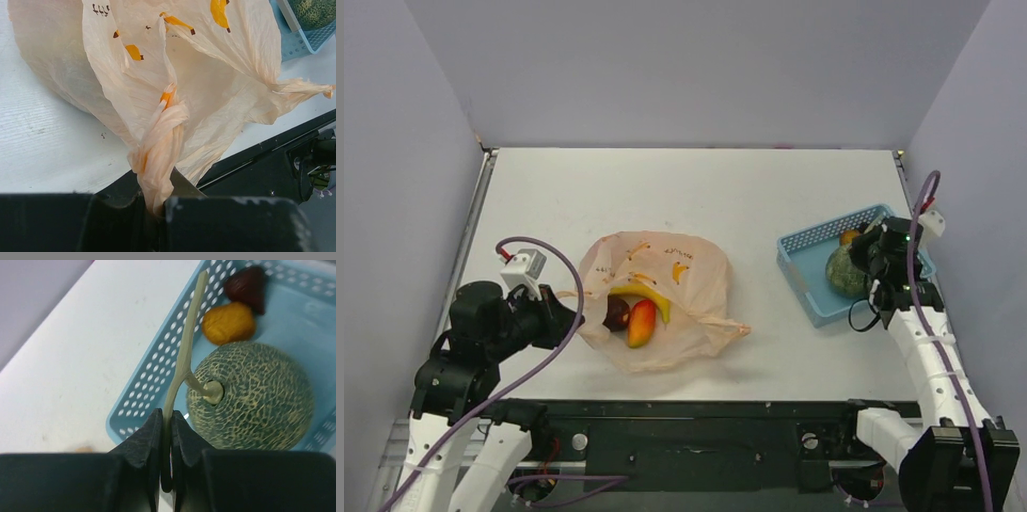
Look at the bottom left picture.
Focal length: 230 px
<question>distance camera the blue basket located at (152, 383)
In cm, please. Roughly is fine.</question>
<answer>Roughly 32 centimetres.</answer>
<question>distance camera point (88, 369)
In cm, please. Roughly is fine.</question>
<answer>Roughly 46 centimetres.</answer>
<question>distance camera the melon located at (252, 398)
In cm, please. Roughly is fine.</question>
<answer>Roughly 18 centimetres.</answer>
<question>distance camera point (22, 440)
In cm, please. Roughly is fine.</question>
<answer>Roughly 55 centimetres.</answer>
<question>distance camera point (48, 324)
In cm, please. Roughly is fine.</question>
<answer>Roughly 55 centimetres.</answer>
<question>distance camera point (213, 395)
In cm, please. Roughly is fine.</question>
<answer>Roughly 19 centimetres.</answer>
